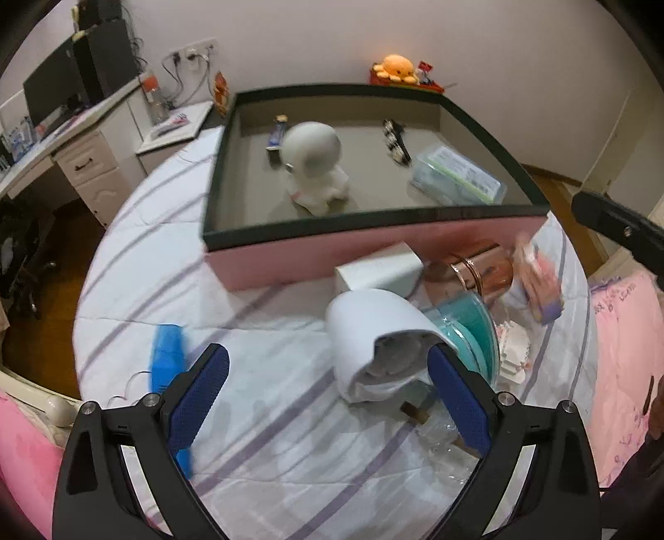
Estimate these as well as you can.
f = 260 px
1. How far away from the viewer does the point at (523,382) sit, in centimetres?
I'd estimate 13.4 centimetres.
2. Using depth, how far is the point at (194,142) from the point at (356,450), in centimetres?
roughly 37.2 centimetres
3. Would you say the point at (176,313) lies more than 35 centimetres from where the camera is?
no
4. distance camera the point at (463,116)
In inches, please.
About 9.5 inches from the camera.
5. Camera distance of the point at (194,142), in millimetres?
The point at (194,142) sits about 278 millimetres away.
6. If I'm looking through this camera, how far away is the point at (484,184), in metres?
I'd estimate 0.193 metres.
